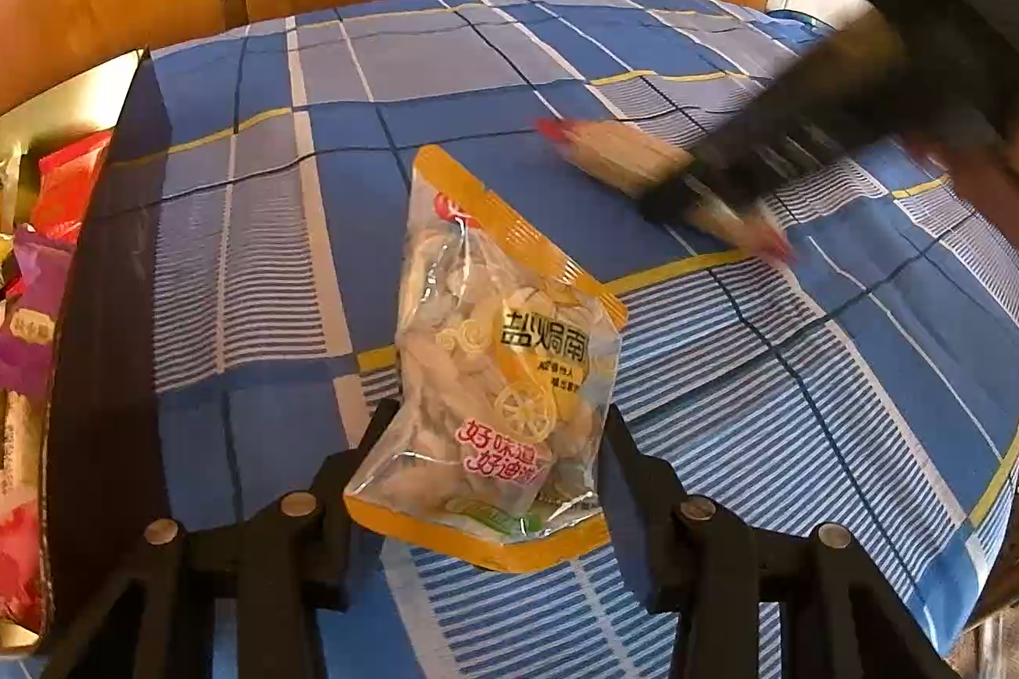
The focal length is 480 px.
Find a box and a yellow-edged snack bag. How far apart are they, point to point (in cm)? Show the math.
Box: at (103, 291), depth ~ 9.6 cm
Yellow-edged snack bag: at (492, 369), depth ~ 10.2 cm
Gap across the image ~ 10.6 cm
Depth gap = 10.2 - 9.6 = 0.6 cm
Distance = sqrt(gap across the image**2 + depth gap**2) = sqrt(10.6**2 + 0.6**2) = 10.6 cm
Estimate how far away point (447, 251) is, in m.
0.109
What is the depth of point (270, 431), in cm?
11.8
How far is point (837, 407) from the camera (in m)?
0.132
